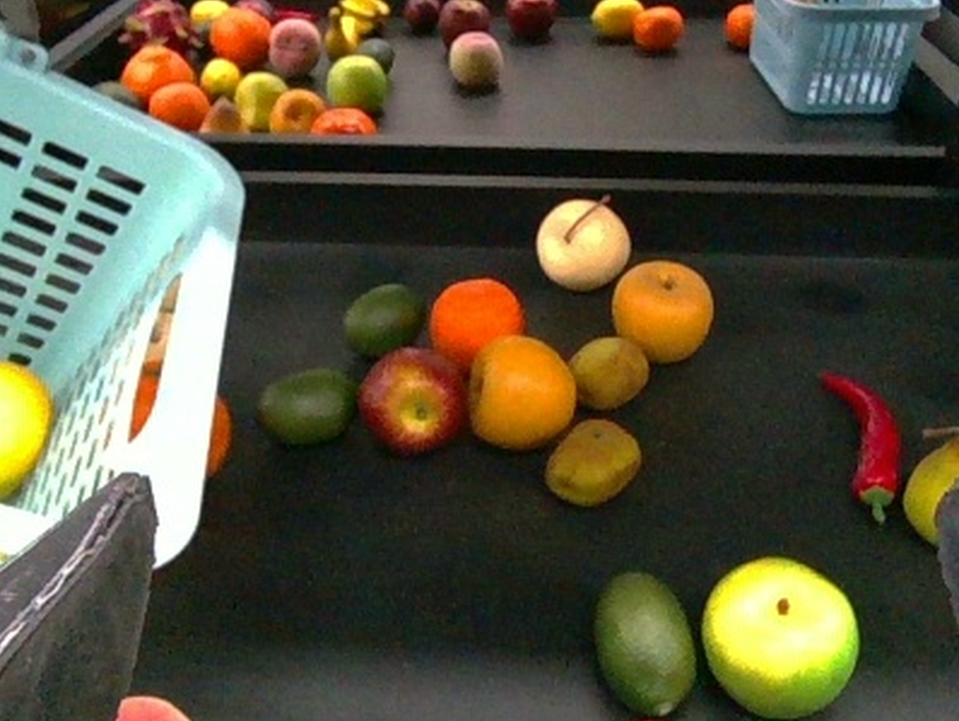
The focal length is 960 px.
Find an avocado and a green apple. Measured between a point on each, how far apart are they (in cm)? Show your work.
Avocado: pixel (649, 645), depth ≈ 52.2 cm
Green apple: pixel (781, 635), depth ≈ 50.5 cm
Gap in the image plane ≈ 6.8 cm
Depth gap = 52.2 - 50.5 = 1.7 cm
Straight-line distance = sqrt(gap in the image plane^2 + depth gap^2) = sqrt(6.8^2 + 1.7^2) = 7.0 cm
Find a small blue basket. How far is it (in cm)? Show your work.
Position in the image: (839, 22)
Opposite edges: (756, 14), (939, 8)
Span in the image = sqrt((939 - 756)^2 + (14 - 8)^2) = 183 px
Actual span ≈ 25.6 cm
Distance from the camera = focal length * actual span / span in the image = 960 * 25.6 / 183 = 134.3 cm
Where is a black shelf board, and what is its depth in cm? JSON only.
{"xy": [801, 312], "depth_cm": 87.7}
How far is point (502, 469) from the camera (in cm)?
70.5
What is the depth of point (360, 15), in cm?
173.2
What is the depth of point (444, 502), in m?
0.68
